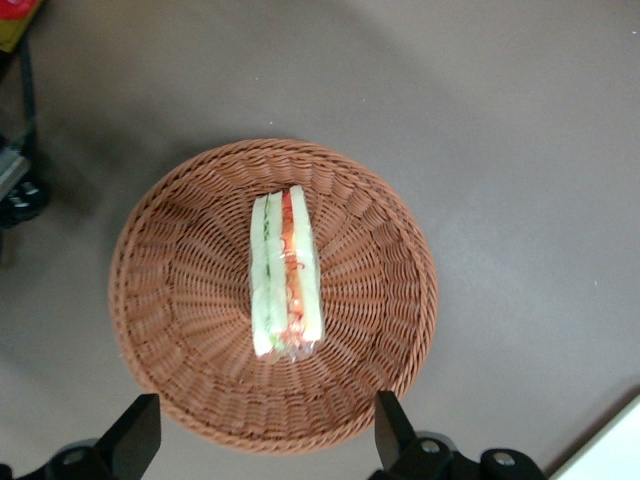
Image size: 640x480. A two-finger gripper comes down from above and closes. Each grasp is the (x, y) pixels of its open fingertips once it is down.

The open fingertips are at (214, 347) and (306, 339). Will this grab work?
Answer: No

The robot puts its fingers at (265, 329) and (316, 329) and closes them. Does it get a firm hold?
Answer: No

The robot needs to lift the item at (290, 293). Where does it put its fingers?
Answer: [[239, 317], [336, 288]]

